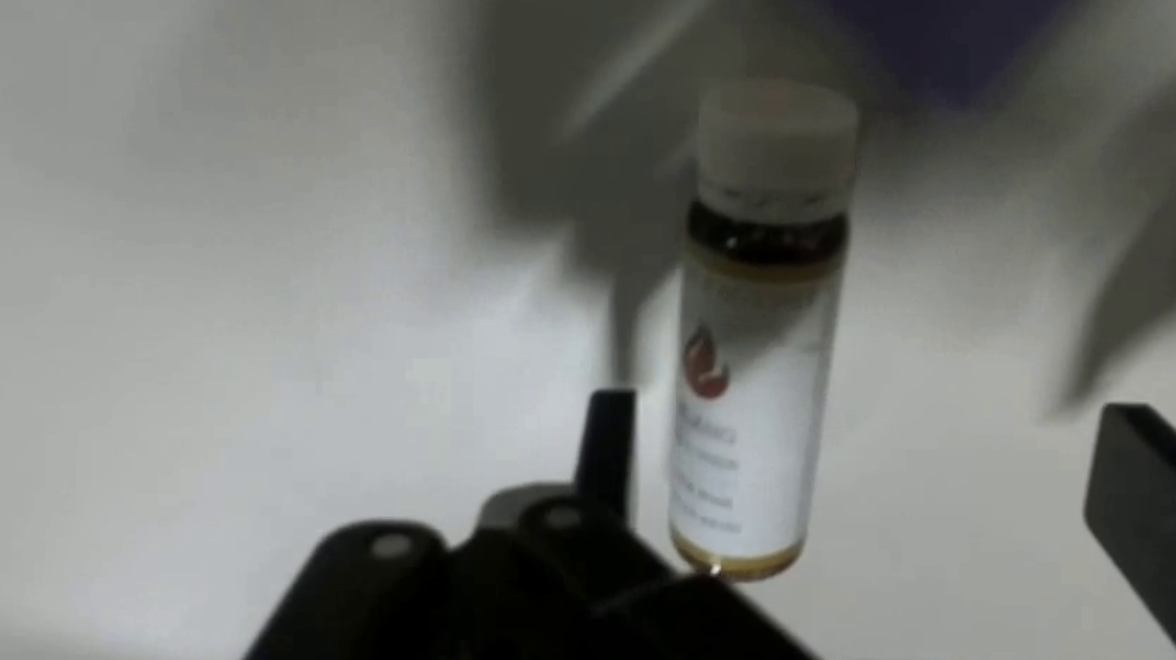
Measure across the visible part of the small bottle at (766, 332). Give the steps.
Actual span: about 2.3 cm
Endpoints: (680, 322), (832, 340)
Span in pixels = sqrt((832 - 680)^2 + (340 - 322)^2) = 153 px
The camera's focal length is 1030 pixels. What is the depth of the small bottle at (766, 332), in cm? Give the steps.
Distance from the camera = focal length * actual span / span in pixels = 1030 * 2.3 / 153 = 15.5 cm
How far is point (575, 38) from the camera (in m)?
0.15
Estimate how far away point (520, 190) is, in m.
0.16
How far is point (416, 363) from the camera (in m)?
0.18
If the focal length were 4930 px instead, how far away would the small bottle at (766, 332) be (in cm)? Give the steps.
Distance from the camera = focal length * actual span / span in pixels = 4930 * 2.3 / 153 = 74.1 cm
